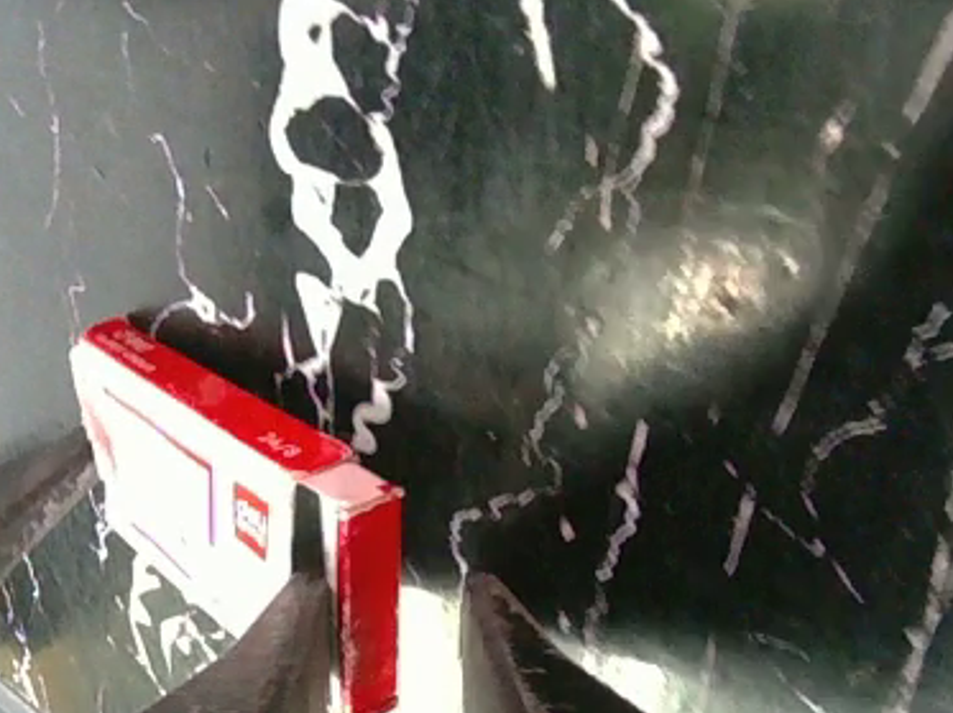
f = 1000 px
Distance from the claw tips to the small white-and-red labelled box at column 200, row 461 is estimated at 4 centimeters.
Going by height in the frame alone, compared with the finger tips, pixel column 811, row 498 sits higher.
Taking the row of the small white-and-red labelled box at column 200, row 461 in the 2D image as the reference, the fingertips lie below it.
